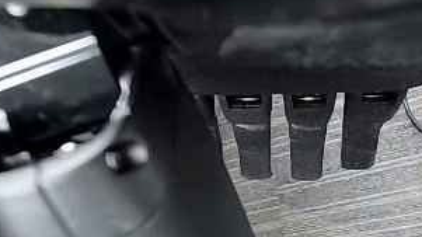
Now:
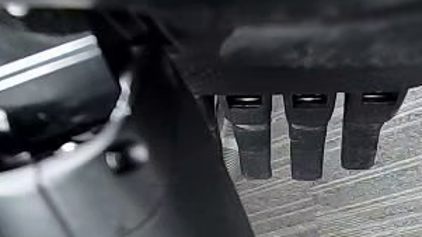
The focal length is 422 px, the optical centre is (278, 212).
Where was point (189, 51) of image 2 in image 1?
on the gripper
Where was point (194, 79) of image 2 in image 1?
on the gripper
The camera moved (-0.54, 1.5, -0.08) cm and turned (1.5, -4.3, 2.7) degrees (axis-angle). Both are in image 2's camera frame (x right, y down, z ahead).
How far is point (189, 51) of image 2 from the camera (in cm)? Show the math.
Match in image 1: it moves with the camera, so can't triangulate
Estimated depth ≈ 6.5 cm
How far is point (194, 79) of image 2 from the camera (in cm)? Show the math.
Match in image 1: it moves with the camera, so can't triangulate
Estimated depth ≈ 8.7 cm
